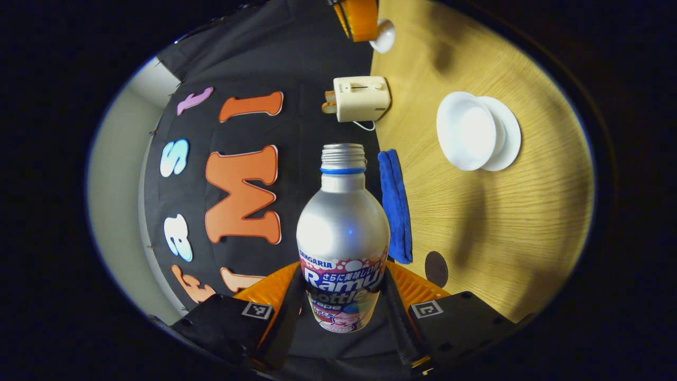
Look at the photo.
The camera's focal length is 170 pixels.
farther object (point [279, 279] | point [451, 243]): point [451, 243]
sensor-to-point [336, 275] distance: 8.5 cm
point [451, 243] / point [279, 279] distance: 23.4 cm
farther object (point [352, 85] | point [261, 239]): point [261, 239]
